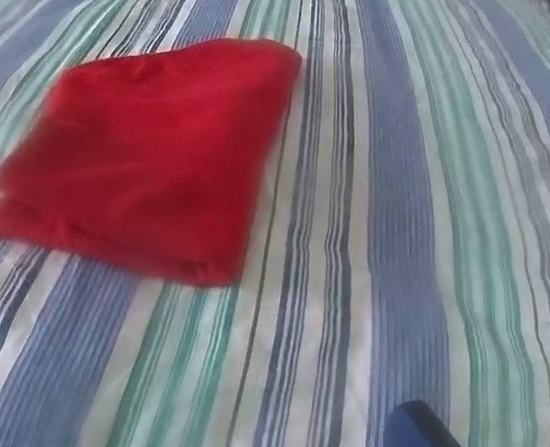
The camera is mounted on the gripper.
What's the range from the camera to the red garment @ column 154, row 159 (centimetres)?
I'd say 38.9 cm.
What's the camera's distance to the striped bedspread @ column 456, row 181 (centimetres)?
Close to 43.6 cm.
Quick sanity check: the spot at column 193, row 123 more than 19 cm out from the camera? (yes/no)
yes
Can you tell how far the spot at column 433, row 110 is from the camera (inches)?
The camera is 19.7 in from the spot at column 433, row 110.
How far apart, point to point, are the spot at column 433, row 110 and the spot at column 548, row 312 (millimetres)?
That's roughly 231 mm.
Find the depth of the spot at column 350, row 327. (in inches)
Close to 12.8 in.
